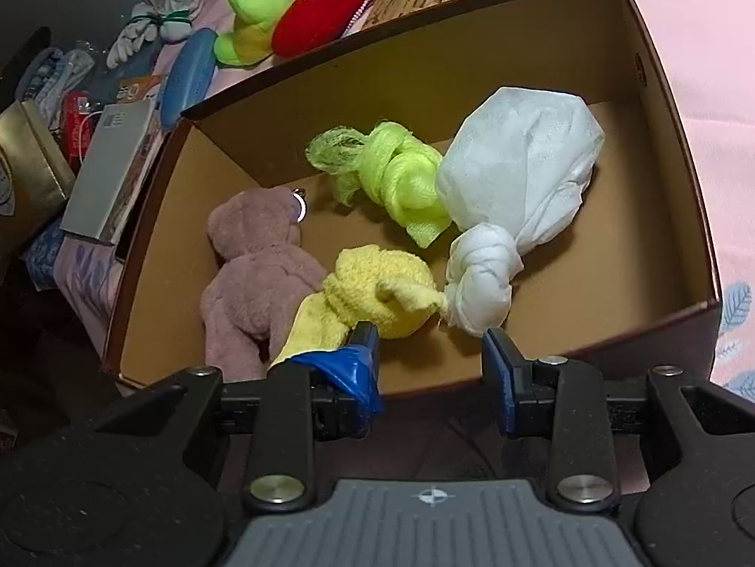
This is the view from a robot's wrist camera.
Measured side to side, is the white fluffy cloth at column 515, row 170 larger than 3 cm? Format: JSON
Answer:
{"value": true}
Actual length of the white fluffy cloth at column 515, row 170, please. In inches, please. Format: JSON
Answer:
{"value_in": 5.2}
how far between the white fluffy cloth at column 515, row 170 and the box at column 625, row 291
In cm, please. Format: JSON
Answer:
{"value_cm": 9.0}
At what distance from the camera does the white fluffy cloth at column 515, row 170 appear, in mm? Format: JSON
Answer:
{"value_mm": 276}
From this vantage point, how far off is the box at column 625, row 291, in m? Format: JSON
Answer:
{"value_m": 0.274}
